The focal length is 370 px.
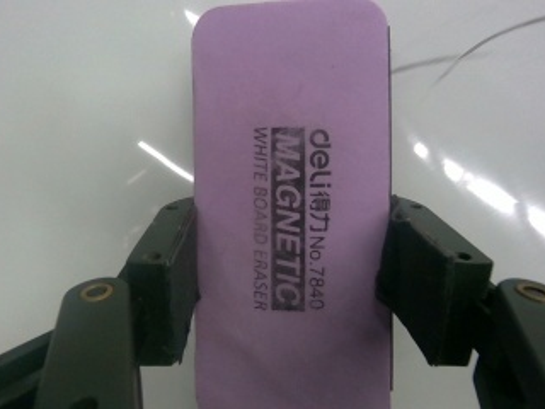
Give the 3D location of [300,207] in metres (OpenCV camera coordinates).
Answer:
(0.007, 0.001, 0.093)

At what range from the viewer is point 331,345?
0.096m

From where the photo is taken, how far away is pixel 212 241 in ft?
0.308

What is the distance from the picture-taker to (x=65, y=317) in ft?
0.195

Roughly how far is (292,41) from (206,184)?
1.60 inches

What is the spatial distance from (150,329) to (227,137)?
0.048 meters

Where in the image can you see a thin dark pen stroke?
(484,43)

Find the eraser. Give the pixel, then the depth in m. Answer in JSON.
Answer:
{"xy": [292, 196], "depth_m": 0.093}

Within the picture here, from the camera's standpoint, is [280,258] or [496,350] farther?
[280,258]

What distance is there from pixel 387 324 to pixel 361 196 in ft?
0.107

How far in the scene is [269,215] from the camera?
93 mm

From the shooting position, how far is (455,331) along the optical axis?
2.83 inches

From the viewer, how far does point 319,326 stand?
95 millimetres

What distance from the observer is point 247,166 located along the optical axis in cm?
9.2

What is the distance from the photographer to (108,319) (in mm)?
59

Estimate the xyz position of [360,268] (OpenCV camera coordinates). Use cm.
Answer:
(2.2, 1.6, 9.3)

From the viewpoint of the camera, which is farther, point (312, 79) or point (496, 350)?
point (312, 79)

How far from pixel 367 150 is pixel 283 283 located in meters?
0.039

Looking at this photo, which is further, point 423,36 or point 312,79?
point 423,36
